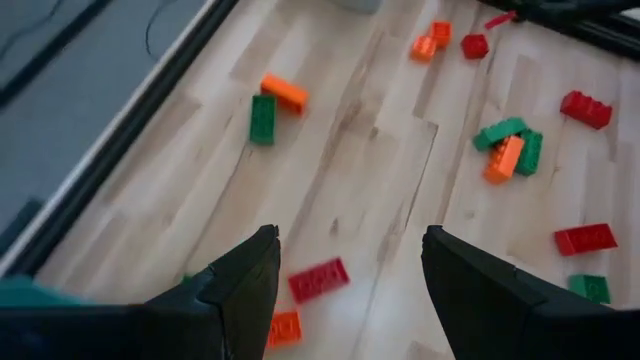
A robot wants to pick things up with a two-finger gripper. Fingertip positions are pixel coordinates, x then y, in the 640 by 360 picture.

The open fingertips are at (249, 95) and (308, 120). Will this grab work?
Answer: Yes

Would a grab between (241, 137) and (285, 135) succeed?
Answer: Yes

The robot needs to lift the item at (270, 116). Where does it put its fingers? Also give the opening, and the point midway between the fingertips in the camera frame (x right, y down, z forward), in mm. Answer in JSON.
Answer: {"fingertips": [[244, 104], [286, 126]], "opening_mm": 65, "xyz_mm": [-77, -92, 435]}

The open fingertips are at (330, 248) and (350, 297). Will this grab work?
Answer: Yes

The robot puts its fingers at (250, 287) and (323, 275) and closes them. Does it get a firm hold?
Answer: No

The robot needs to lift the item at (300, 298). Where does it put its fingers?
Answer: [[309, 259], [326, 303]]

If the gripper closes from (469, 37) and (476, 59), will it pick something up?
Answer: Yes

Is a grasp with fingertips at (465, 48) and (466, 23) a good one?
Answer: No

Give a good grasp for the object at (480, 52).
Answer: [[451, 45], [492, 50]]

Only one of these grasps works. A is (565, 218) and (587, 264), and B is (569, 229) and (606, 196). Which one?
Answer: A

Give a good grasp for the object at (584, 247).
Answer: [[570, 221], [587, 261]]

